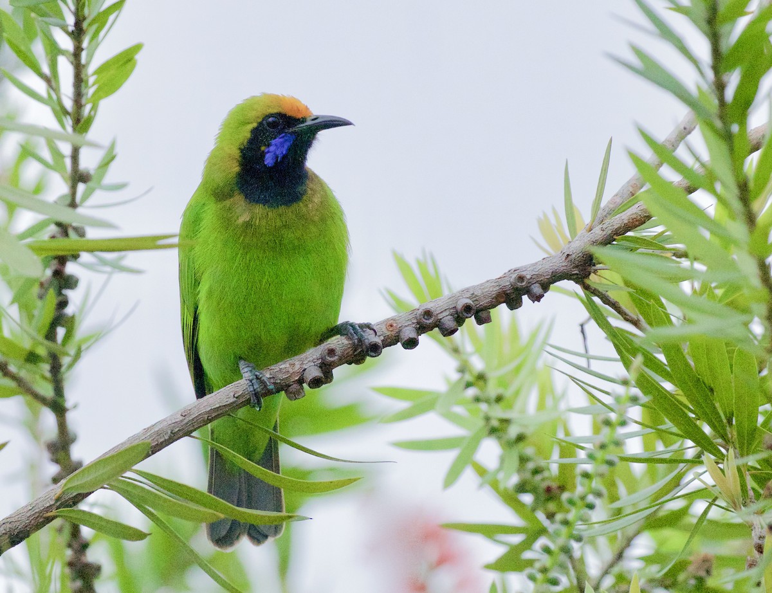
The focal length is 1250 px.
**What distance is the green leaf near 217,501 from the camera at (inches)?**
18.4 in.

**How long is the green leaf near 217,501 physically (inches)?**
2.6 in.

